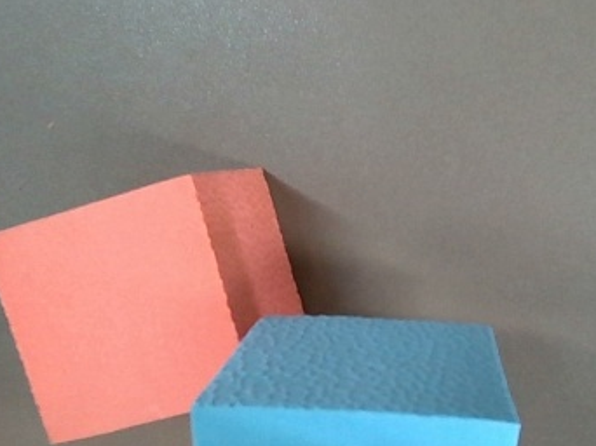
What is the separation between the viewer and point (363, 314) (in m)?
0.23

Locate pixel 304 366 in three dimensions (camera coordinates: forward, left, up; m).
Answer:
(0.137, -0.001, -0.029)

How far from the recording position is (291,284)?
226 mm

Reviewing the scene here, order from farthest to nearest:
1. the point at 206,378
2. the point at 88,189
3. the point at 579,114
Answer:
the point at 88,189 → the point at 579,114 → the point at 206,378

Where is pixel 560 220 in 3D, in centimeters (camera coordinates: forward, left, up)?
(21.0, -8.5, 0.1)

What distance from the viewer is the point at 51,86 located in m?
0.25

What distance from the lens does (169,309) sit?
186 millimetres

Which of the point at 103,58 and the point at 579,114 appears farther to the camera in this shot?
the point at 103,58

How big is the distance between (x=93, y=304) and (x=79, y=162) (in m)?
0.07

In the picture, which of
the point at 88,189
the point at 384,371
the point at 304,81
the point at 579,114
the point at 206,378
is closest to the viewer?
the point at 384,371

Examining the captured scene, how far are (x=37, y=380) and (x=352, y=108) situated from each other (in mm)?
124

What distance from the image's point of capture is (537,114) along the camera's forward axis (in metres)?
0.21

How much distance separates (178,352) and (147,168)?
0.258 ft

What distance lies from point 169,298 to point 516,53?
5.05 inches

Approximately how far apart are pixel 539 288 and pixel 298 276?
0.266 feet

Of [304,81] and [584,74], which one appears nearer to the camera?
[584,74]

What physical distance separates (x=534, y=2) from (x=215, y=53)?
4.07 inches

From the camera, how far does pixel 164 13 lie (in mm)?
235

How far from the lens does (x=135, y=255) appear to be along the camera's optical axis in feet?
0.61

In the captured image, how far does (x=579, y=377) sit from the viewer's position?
0.21 m

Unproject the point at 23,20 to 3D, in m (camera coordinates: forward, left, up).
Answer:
(0.246, 0.090, 0.067)

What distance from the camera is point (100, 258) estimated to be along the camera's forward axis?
0.19 m

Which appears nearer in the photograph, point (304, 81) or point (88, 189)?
point (304, 81)
